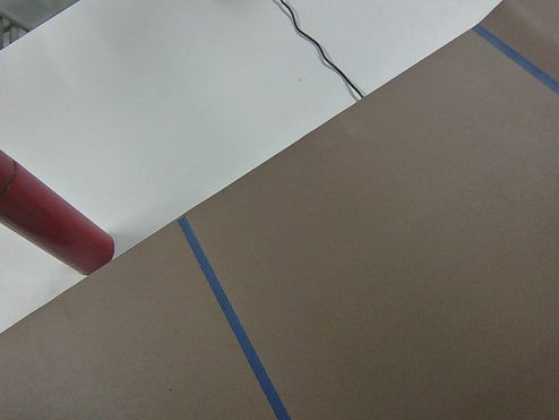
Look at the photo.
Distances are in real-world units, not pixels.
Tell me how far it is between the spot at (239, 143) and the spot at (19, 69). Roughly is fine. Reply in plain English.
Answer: The estimated distance from the spot at (19, 69) to the spot at (239, 143) is 53 centimeters.
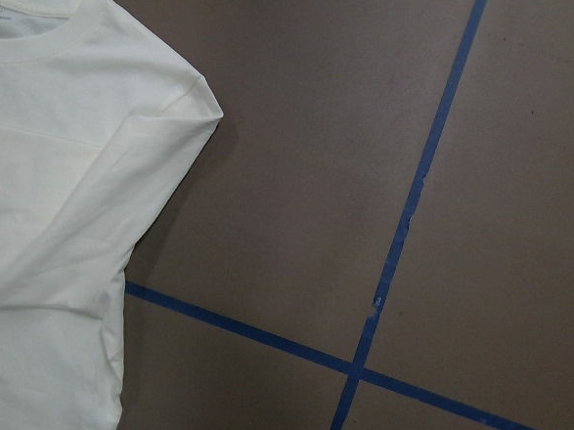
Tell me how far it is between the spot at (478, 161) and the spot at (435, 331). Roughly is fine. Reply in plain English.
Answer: The estimated distance from the spot at (435, 331) to the spot at (478, 161) is 15 centimeters.
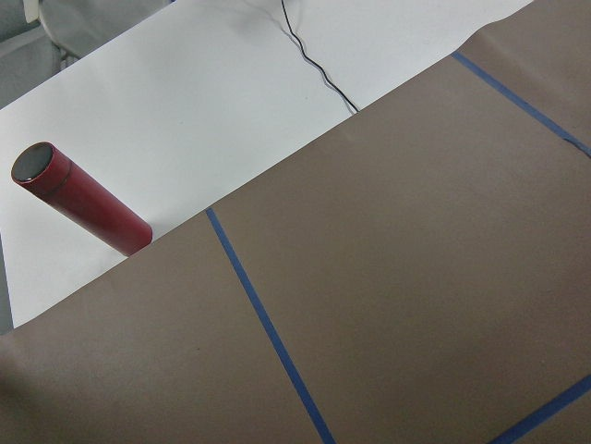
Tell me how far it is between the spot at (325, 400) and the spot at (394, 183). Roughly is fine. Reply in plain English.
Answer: The estimated distance from the spot at (394, 183) to the spot at (325, 400) is 26 centimeters.
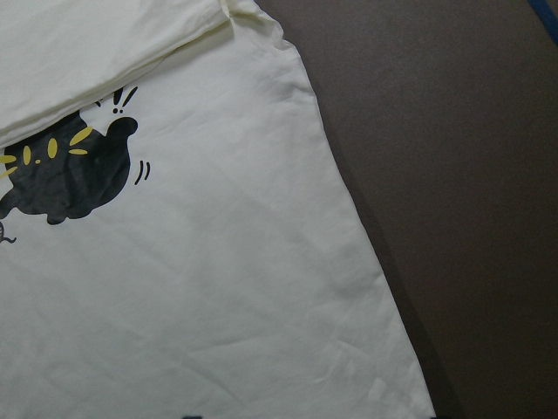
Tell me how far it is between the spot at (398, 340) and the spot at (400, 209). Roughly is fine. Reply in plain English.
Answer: The estimated distance from the spot at (400, 209) to the spot at (398, 340) is 9 centimeters.
